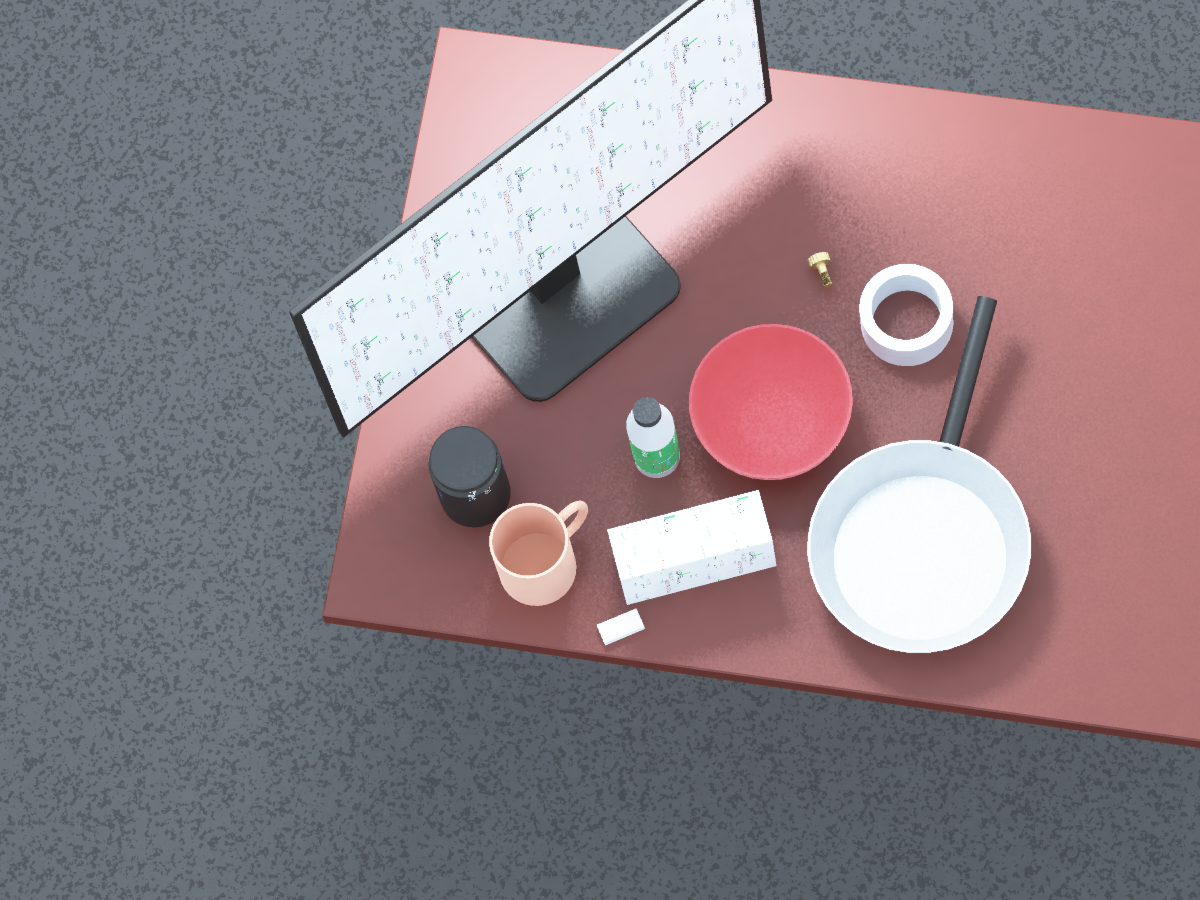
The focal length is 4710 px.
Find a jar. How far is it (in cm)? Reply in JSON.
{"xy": [469, 476], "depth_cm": 503.4}
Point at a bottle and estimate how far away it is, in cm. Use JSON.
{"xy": [653, 438], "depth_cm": 504.4}
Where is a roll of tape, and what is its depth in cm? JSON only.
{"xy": [899, 283], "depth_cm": 517.6}
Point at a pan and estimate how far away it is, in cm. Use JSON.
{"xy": [923, 533], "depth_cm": 510.1}
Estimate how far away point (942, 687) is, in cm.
504.8
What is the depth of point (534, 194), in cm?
492.7
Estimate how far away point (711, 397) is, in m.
5.151
